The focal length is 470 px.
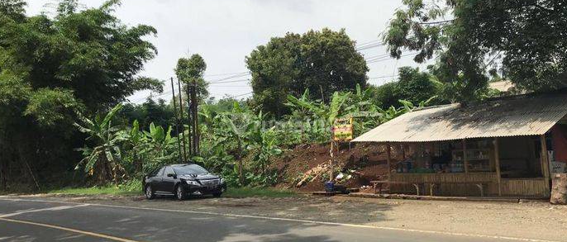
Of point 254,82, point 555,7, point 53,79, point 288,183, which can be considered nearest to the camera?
point 555,7

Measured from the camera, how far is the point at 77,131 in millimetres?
32921

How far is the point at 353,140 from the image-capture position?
18.0 m

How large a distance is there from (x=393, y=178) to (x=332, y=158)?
2700 mm

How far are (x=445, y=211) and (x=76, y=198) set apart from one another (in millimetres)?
18008

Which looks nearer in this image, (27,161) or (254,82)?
(27,161)

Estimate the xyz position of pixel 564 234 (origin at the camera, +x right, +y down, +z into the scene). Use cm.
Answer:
(515, 207, 851)

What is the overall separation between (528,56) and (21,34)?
27.5m

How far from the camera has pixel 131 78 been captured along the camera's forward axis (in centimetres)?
3481

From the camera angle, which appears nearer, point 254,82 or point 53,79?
point 53,79

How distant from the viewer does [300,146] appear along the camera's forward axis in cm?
2532

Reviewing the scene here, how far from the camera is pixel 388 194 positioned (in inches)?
685

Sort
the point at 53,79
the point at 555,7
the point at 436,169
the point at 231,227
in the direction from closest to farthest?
the point at 231,227 → the point at 555,7 → the point at 436,169 → the point at 53,79

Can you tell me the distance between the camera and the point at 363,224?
10536mm

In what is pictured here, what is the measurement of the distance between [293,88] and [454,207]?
36.7 meters

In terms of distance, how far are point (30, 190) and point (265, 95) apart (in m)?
19.9

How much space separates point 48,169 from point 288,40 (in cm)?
2675

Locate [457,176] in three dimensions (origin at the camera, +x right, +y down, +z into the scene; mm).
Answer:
(5950, 1894, 15965)

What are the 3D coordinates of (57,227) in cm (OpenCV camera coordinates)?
(-561, 265, 1172)

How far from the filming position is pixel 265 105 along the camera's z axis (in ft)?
141

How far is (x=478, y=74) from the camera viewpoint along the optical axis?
608 inches

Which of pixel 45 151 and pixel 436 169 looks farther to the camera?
pixel 45 151

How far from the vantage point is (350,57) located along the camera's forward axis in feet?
163
